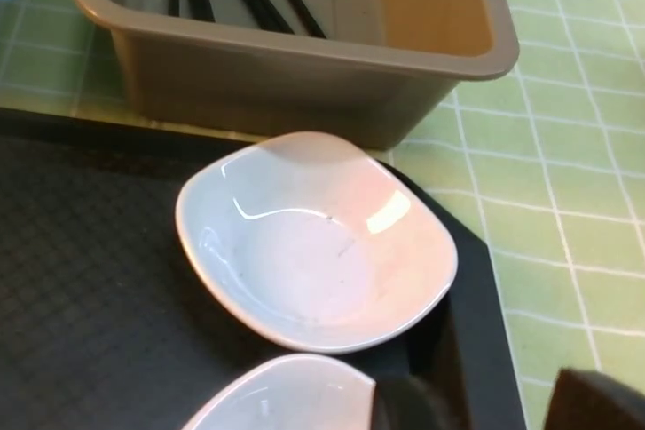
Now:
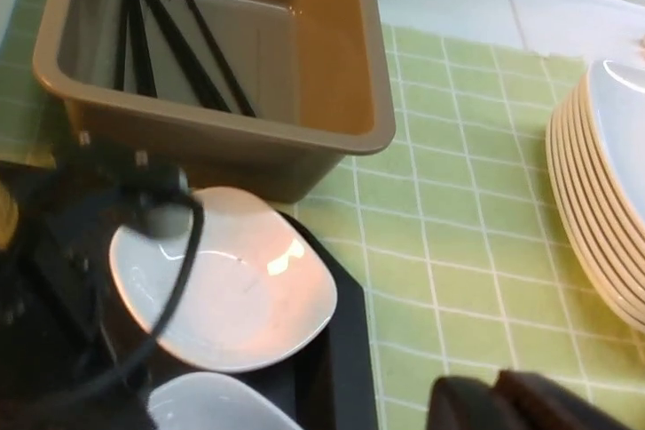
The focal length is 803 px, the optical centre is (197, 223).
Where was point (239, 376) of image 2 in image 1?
[342, 357]
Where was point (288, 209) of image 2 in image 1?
[383, 156]
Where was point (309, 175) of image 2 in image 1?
[407, 113]
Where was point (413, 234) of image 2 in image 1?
[534, 181]
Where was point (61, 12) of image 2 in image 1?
out of view
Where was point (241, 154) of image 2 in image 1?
[327, 89]
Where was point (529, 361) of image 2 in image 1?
out of view
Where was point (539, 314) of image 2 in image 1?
out of view
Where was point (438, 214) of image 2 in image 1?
[561, 156]
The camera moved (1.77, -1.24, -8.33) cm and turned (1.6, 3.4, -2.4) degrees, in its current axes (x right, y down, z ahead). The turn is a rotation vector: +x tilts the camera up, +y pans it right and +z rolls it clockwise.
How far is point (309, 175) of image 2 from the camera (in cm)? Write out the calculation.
Same point in image 1: (407, 113)
Lens distortion: small
Corrected for the turn = (407, 113) rotated by (-1.6, -3.4, 2.4) degrees = (360, 145)
Parallax in x = 360 - 309 = 51 px
Pixels from centre = 360 - 197 = 163 px
Depth = (focal length * move right - pixels from centre * move ahead) / parallax = (803 * 1.77 - 163 * (-8.33)) / 51 = (1421.31 - (-1357.79)) / 51 = 2779.1 / 51 = 54.5 cm
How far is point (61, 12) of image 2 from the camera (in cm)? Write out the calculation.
Same point in image 1: out of view, so can't triangulate
Estimated depth ≈ 52.9 cm
